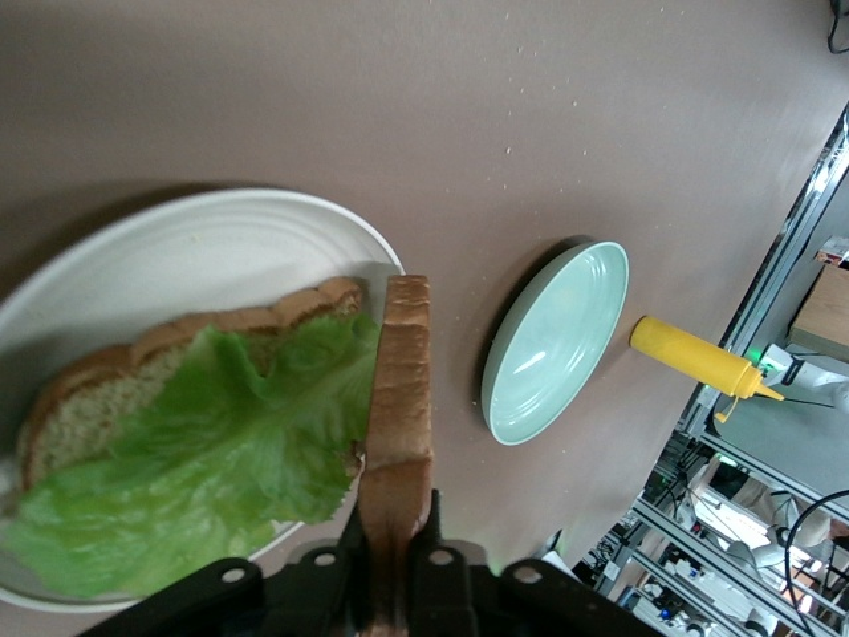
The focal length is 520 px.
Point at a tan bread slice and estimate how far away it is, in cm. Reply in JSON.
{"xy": [393, 503], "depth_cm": 13.0}
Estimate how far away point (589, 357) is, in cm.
54.5
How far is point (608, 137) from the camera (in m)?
0.40
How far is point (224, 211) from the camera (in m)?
0.19
